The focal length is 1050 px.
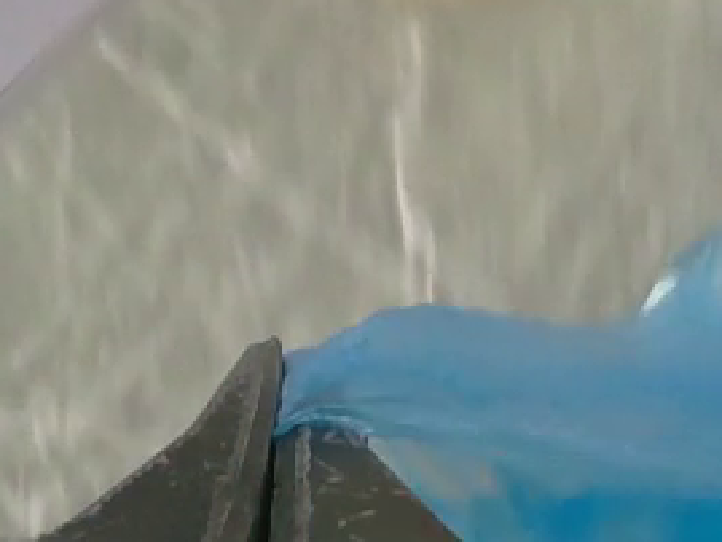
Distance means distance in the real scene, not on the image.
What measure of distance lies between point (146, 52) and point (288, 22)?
0.301 ft

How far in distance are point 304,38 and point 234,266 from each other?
0.532 feet

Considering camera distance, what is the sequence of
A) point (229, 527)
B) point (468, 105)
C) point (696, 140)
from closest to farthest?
point (229, 527)
point (696, 140)
point (468, 105)

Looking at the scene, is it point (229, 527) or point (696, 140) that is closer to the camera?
point (229, 527)

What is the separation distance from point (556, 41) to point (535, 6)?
32 mm

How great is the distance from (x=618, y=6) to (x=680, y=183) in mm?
127

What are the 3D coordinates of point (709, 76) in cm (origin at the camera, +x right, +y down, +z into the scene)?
(17.3, -9.7, 52.5)

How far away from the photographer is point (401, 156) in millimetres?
544

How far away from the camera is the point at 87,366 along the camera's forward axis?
51.7 centimetres

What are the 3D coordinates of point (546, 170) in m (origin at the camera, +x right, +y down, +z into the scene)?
(0.090, -0.049, 0.516)

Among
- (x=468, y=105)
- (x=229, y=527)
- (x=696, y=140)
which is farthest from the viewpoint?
(x=468, y=105)

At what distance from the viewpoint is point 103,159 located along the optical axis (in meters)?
0.599

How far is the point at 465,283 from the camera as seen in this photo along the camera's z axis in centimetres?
49.0

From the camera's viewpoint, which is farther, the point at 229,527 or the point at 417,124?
the point at 417,124

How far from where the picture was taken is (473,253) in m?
0.499

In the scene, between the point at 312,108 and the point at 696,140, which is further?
the point at 312,108

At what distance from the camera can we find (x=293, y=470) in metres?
0.098

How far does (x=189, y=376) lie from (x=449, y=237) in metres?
0.141

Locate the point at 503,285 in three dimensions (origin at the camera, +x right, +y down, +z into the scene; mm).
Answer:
(65, 6, 484)

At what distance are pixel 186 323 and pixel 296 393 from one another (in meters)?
0.400

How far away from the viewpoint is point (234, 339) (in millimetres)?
504

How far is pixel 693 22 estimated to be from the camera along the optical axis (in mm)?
548

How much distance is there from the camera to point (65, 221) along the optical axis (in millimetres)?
578
